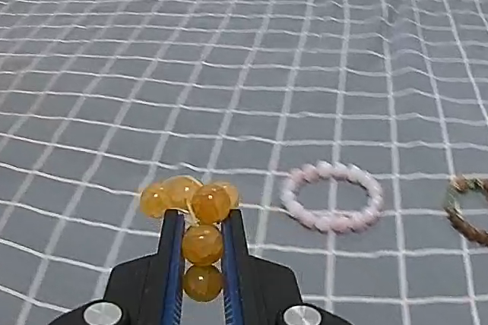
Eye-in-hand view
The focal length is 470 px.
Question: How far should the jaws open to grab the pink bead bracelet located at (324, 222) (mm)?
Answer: 76

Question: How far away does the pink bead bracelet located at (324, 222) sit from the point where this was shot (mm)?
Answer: 318

